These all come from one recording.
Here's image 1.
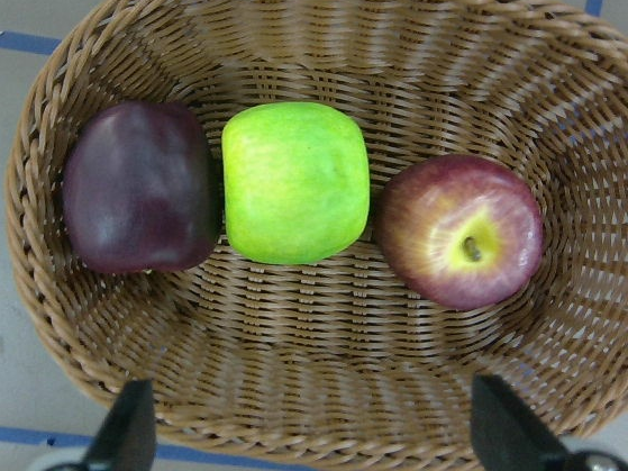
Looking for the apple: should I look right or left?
Right
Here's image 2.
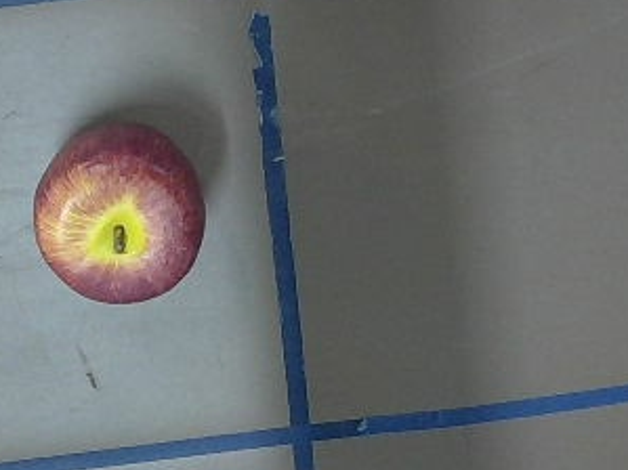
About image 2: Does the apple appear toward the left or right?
Left
